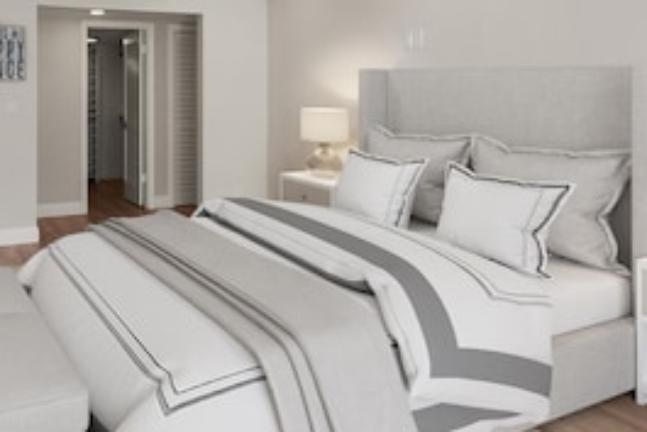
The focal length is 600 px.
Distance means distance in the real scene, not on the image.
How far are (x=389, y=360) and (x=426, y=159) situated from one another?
6.36 ft

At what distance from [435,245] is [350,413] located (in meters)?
1.07

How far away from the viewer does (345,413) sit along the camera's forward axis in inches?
76.6

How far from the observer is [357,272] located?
240 cm

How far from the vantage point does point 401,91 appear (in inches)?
180

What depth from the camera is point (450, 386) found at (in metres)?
2.32

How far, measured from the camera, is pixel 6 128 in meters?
4.60

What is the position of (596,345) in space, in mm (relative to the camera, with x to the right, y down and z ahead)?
(1038, 495, 3029)

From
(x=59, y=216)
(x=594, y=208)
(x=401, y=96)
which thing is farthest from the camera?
(x=59, y=216)

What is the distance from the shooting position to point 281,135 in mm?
6015

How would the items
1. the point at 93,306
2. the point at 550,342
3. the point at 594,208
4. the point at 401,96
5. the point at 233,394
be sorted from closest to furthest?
the point at 233,394, the point at 93,306, the point at 550,342, the point at 594,208, the point at 401,96

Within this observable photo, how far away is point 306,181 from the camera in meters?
4.86

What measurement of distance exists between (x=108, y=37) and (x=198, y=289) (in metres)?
6.17

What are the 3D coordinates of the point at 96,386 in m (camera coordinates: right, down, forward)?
(-0.72, 0.54, 1.88)

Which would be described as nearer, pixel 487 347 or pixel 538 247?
pixel 487 347

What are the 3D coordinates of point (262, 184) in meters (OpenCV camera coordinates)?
(-0.68, -0.34, 6.34)

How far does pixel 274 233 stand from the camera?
2878 millimetres

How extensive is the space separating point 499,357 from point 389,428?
0.62 m

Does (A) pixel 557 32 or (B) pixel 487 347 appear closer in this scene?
(B) pixel 487 347

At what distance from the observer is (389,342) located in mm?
2194

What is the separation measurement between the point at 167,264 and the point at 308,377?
89 centimetres

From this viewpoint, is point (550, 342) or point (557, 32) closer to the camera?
point (550, 342)

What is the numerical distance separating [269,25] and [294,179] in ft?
6.28
